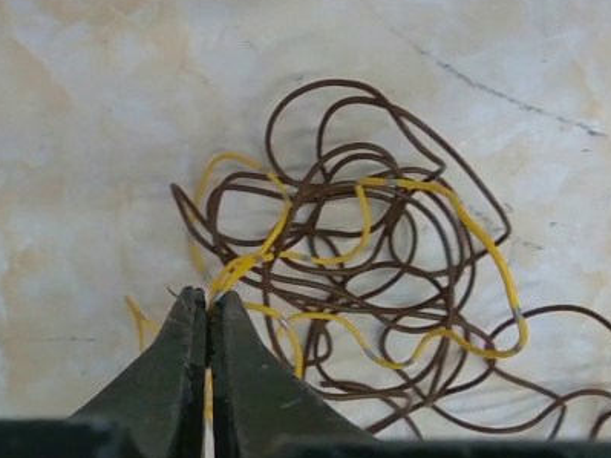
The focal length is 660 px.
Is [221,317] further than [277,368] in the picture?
Yes

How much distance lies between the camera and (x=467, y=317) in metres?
0.227

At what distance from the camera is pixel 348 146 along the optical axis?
20.9 cm

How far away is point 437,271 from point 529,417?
0.062 metres

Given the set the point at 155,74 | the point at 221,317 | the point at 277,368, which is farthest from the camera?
the point at 155,74

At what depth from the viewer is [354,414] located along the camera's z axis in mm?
228

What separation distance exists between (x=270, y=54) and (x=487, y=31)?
66mm

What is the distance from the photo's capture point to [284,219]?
21.0cm

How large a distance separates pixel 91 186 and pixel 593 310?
169mm

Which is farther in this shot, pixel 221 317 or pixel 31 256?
pixel 31 256

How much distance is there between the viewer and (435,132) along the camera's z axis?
8.37 inches

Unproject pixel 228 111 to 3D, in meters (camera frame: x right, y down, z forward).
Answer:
(-0.024, -0.036, 0.201)

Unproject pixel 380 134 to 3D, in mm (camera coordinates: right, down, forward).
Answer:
(22, -29, 210)

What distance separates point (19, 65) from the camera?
18.9 centimetres

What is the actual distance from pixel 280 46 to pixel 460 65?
2.17 inches

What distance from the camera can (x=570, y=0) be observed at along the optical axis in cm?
21.1

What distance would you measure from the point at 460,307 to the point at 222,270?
79 mm

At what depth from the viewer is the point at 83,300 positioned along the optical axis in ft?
0.676

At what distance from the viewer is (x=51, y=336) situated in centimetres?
20.7

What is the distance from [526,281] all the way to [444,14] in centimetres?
8.9

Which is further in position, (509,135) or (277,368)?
(509,135)

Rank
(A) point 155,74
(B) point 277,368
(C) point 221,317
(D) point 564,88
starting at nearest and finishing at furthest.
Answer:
(B) point 277,368 < (C) point 221,317 < (A) point 155,74 < (D) point 564,88

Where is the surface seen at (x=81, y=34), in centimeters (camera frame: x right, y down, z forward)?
(-6.7, -5.8, 19.0)
